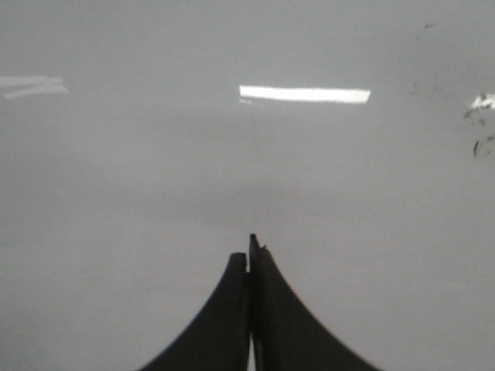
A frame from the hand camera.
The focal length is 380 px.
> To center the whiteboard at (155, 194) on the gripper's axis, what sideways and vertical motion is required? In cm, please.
9.1 centimeters to the left / 7.5 centimeters down
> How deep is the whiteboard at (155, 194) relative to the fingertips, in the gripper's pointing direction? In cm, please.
Approximately 24.2 centimeters
